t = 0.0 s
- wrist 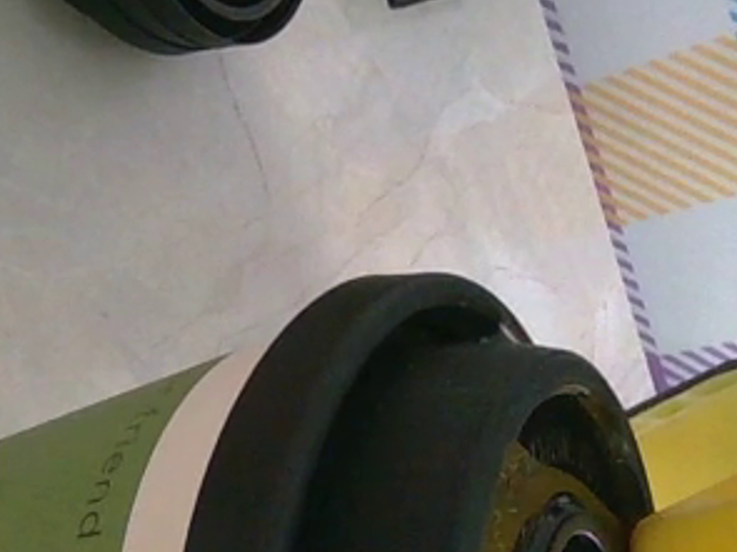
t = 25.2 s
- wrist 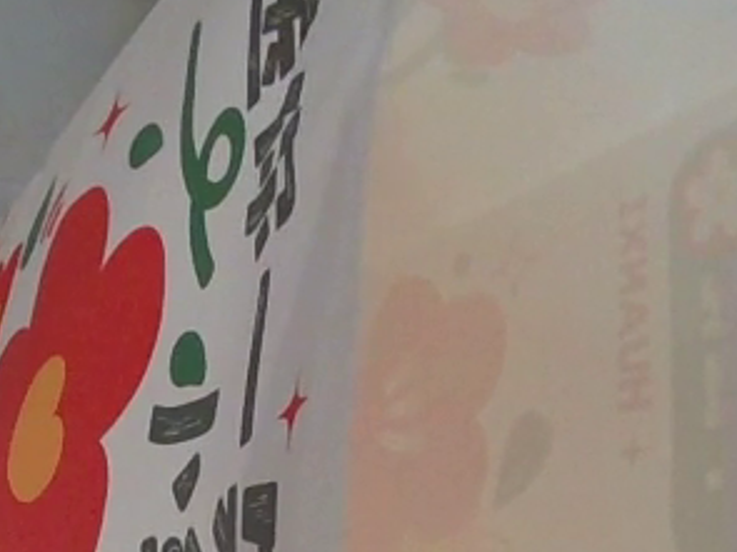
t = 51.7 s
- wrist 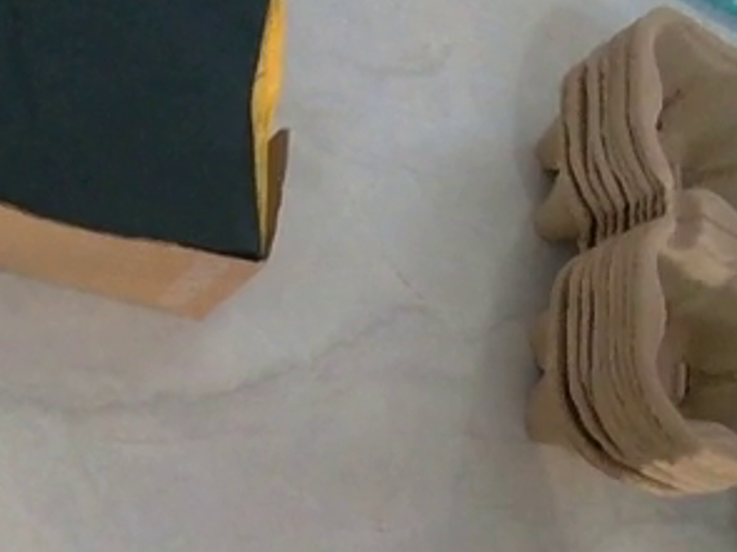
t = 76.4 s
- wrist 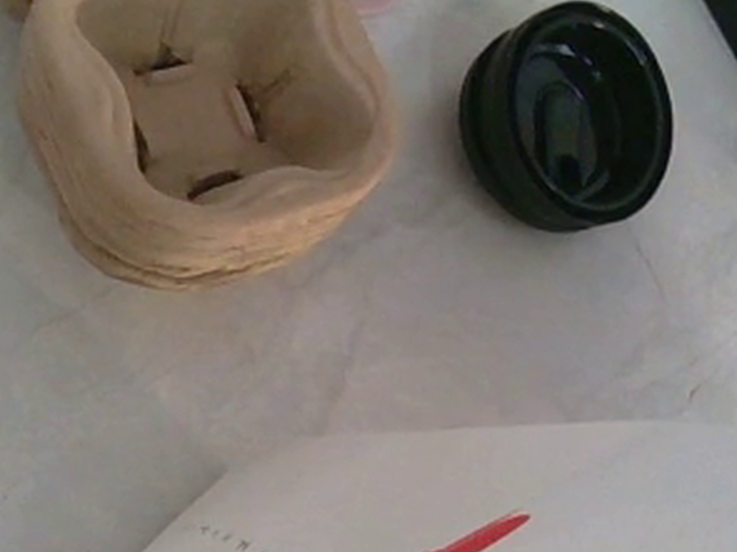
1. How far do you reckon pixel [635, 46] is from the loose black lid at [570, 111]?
In the real scene, pixel [635, 46] and the loose black lid at [570, 111] are separated by 3.6 centimetres, point to point.
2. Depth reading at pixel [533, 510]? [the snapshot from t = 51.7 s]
The camera's distance to pixel [533, 510] comes out to 44.3 centimetres.
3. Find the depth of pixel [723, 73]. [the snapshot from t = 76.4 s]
The distance between the lens and pixel [723, 73] is 52.4 centimetres.
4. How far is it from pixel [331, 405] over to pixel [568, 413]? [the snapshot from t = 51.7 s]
The segment joining pixel [331, 405] and pixel [568, 413] has a length of 9.8 centimetres.
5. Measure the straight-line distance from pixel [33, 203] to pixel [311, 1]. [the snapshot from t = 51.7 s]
The Euclidean distance from pixel [33, 203] to pixel [311, 1] measures 21.8 centimetres.
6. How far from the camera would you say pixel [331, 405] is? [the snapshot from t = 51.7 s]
Pixel [331, 405] has a depth from the camera of 40.4 centimetres.
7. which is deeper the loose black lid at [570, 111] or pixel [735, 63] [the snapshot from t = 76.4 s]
Between pixel [735, 63] and the loose black lid at [570, 111], the one that lies farther from the camera is pixel [735, 63].
